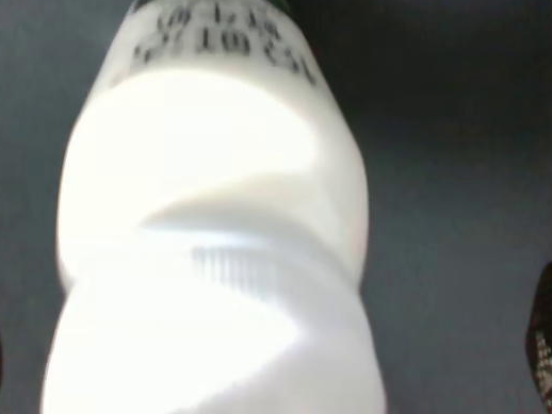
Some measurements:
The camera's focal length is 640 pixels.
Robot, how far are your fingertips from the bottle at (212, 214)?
3.7 centimeters.
